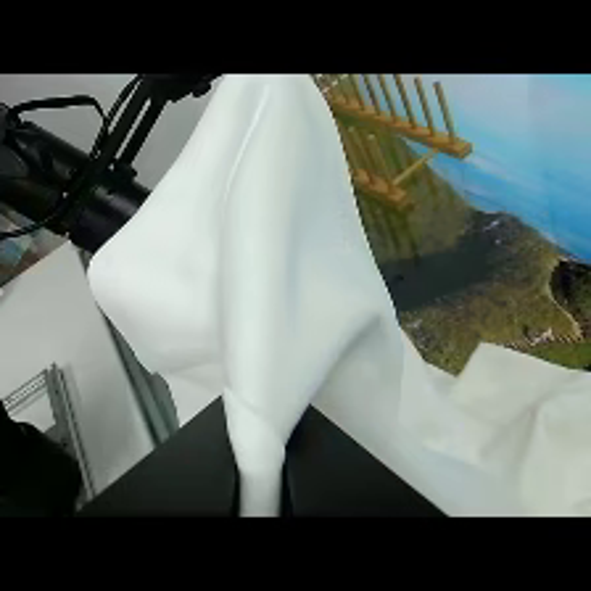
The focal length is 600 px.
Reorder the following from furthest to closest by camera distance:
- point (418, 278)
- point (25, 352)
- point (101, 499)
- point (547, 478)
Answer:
1. point (25, 352)
2. point (418, 278)
3. point (547, 478)
4. point (101, 499)

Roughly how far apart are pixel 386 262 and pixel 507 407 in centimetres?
28.8

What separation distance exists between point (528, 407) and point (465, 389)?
6.0 cm

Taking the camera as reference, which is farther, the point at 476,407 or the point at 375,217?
the point at 375,217

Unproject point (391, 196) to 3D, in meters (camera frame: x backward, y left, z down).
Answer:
(-0.837, -0.187, -0.183)

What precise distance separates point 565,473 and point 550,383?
81 millimetres

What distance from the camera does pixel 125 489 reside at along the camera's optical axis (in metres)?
0.148

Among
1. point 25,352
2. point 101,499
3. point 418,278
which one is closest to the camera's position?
point 101,499

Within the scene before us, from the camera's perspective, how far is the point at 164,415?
2.364ft

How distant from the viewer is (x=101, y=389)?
0.806m

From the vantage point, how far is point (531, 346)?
1.883ft

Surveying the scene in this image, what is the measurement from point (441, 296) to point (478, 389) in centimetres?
15.1

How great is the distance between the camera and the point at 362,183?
2.915ft

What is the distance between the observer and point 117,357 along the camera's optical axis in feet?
2.756

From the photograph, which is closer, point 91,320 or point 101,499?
point 101,499

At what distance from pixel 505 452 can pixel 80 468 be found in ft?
1.527

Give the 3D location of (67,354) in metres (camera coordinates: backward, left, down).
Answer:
(-0.902, 0.282, 0.040)

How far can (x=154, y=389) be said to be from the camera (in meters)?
0.762

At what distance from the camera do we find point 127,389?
780 millimetres

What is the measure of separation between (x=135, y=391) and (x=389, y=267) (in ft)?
1.163

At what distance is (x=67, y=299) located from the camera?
1.020m

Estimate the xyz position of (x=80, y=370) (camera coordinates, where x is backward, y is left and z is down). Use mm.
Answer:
(-858, 250, 60)

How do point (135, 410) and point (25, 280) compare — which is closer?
point (135, 410)
